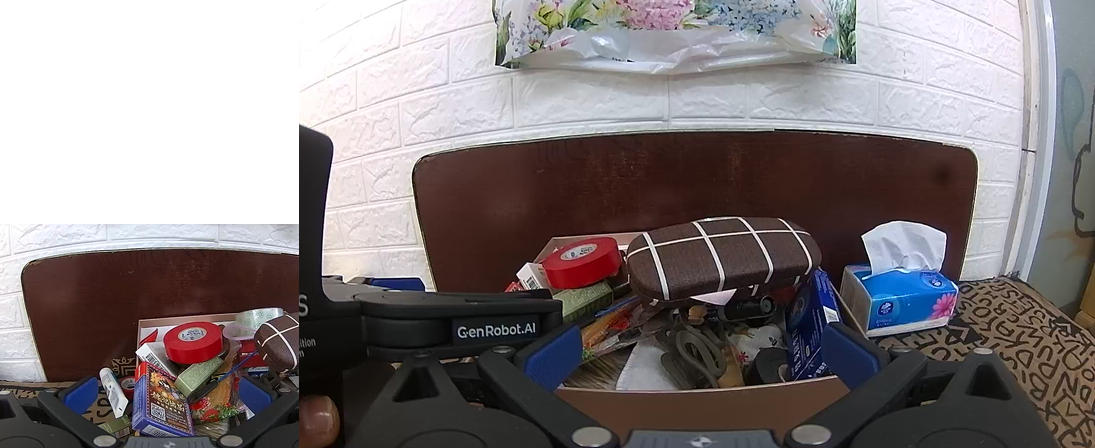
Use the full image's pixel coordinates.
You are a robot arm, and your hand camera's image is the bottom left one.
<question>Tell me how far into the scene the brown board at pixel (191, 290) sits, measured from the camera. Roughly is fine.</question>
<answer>374 mm.</answer>
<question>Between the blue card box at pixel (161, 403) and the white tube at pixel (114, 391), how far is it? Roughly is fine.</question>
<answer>169 mm.</answer>
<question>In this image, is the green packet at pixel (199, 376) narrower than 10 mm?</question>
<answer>No.</answer>
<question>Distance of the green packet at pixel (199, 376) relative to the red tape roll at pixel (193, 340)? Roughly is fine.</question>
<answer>43 mm.</answer>
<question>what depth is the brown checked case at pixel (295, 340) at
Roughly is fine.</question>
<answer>189 mm.</answer>
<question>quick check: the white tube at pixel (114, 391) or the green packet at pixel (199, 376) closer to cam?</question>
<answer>The green packet.</answer>
